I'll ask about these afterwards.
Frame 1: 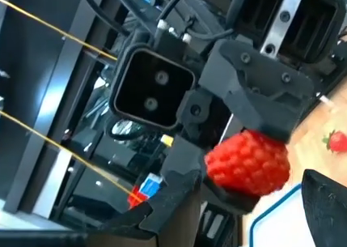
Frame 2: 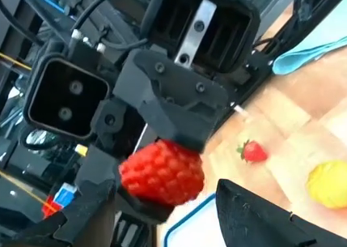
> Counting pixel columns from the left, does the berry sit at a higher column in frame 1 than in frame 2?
yes
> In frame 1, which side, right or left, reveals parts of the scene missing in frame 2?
left
